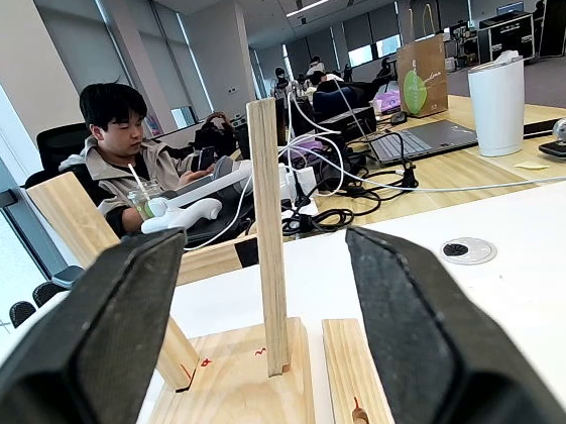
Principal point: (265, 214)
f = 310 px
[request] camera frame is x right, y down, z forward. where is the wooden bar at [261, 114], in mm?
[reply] (-2, -68, 206)
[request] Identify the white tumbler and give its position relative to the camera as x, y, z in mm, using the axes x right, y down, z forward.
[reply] (431, -234, 568)
